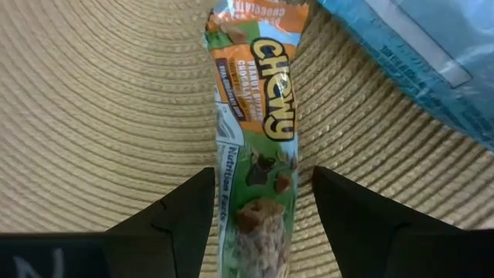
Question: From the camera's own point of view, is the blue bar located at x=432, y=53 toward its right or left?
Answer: right

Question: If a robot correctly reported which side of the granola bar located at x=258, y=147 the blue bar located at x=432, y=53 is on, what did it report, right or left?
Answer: right

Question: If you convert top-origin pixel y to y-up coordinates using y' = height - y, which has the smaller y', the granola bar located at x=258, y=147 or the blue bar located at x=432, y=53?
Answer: the granola bar

